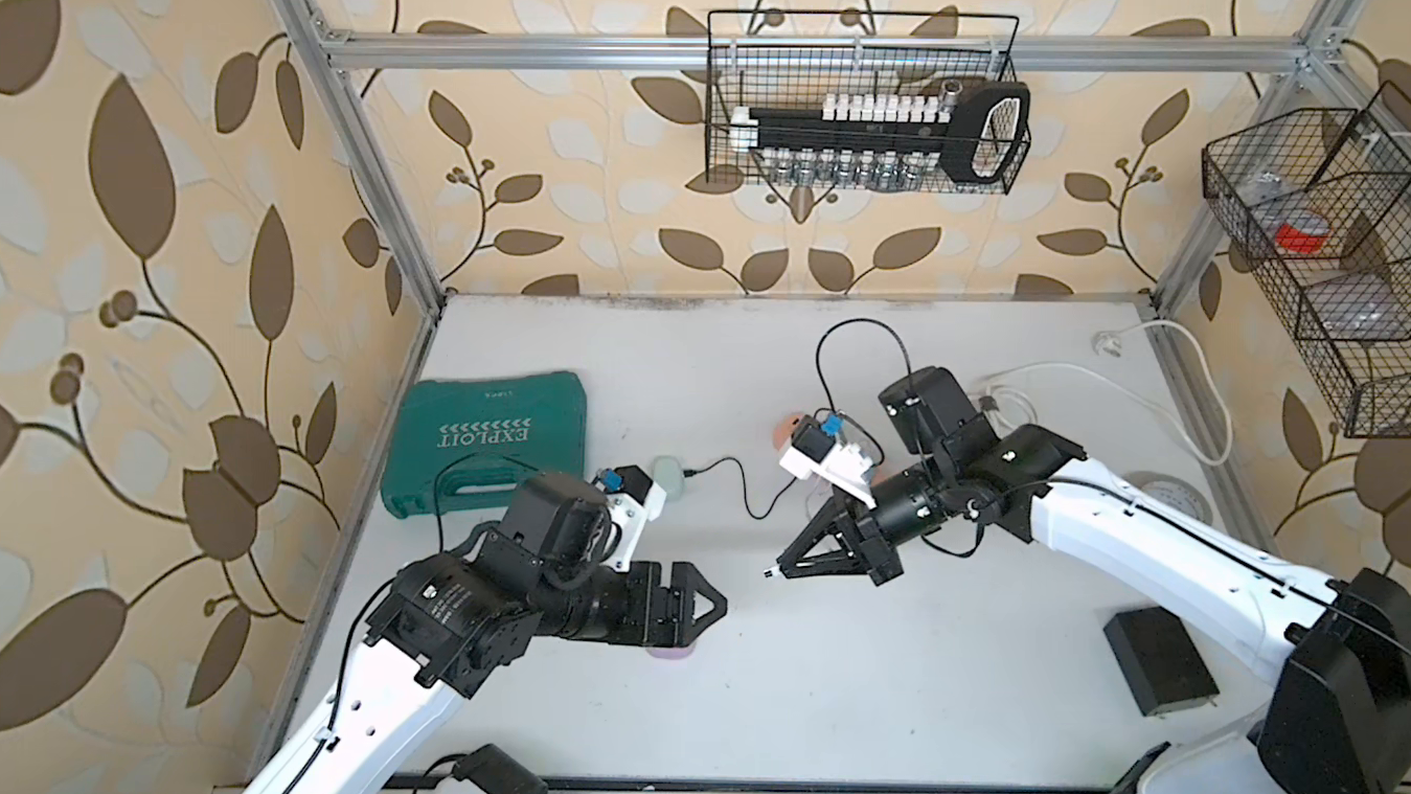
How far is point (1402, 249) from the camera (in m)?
0.77
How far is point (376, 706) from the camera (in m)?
0.45
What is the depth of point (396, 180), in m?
1.10
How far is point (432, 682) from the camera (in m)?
0.46
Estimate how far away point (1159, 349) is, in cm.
117.9
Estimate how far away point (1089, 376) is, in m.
1.12
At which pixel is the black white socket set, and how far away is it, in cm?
(972, 131), 84.5 cm
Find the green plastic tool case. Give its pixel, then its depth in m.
(449, 448), 0.995 m
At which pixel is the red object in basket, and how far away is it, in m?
(1300, 233), 0.811 m
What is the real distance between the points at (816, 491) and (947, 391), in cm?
40.5
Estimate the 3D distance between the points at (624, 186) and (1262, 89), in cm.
84.8
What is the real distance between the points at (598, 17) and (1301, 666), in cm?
90.9
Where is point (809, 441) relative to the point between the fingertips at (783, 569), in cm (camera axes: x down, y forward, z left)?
-12.1, -4.5, -2.0
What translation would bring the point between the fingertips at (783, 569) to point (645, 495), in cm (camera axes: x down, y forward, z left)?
-7.3, -3.1, 12.3
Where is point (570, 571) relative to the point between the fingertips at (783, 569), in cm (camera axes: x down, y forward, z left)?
-3.5, -14.5, 16.2
